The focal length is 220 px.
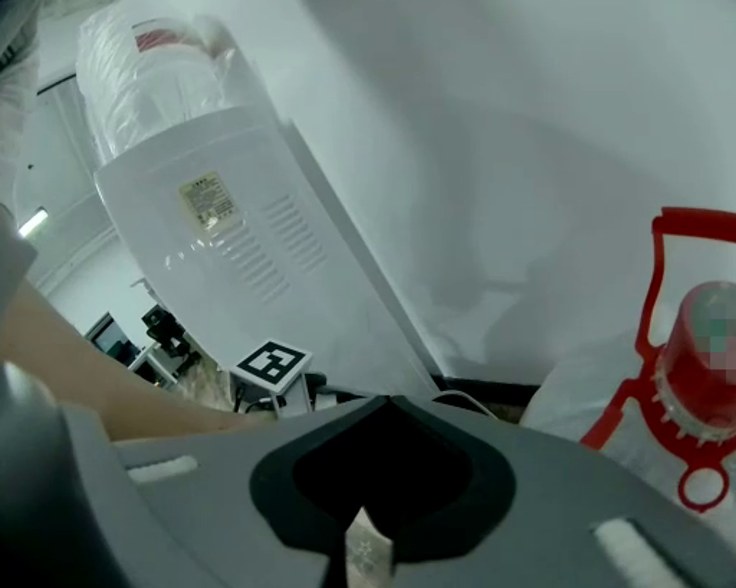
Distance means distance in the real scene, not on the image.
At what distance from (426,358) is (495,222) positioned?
38.3 cm

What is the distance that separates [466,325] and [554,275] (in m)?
0.19

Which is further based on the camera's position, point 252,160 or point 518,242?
point 252,160

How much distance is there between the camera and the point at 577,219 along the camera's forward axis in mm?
168

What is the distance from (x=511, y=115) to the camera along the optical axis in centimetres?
15.2

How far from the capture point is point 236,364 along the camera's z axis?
20.0 centimetres

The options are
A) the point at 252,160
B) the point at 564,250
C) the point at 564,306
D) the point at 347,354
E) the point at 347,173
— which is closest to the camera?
the point at 564,250

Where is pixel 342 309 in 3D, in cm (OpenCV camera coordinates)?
(-4.2, 2.6, 36.1)

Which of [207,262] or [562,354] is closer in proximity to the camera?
[207,262]

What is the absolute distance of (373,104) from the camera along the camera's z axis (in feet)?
0.74

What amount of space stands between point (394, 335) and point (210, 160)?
0.42m

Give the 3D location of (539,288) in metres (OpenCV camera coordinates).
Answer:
(0.237, -0.008, 0.247)

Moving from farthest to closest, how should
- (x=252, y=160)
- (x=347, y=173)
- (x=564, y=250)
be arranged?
(x=347, y=173), (x=252, y=160), (x=564, y=250)

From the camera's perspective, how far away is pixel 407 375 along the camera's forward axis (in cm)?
46.0

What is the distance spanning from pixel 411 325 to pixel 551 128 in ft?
1.38

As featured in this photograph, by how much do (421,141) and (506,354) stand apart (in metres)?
0.40

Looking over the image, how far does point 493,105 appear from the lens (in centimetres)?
15.5

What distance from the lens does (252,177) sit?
271mm

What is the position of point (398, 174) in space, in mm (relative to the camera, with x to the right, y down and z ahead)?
(39, -163, 272)

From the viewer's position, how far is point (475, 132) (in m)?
0.18

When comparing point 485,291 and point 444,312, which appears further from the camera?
point 444,312

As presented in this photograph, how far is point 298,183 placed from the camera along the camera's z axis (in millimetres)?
315

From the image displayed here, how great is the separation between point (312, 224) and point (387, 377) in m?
0.32
